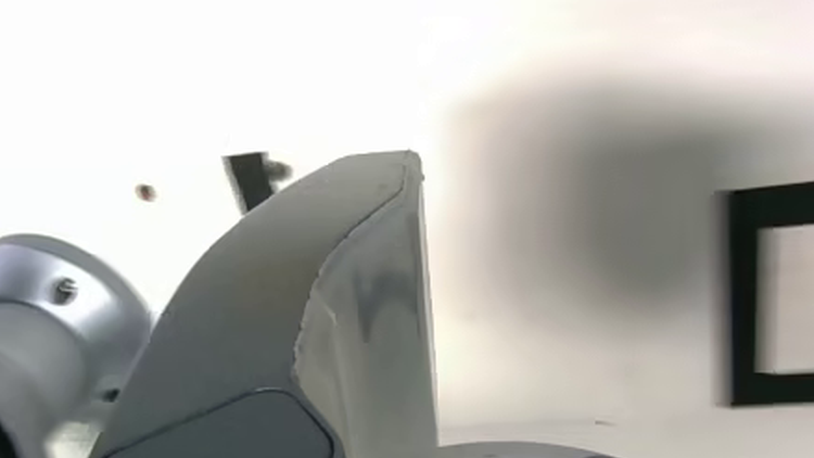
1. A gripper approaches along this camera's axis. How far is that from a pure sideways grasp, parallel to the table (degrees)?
60
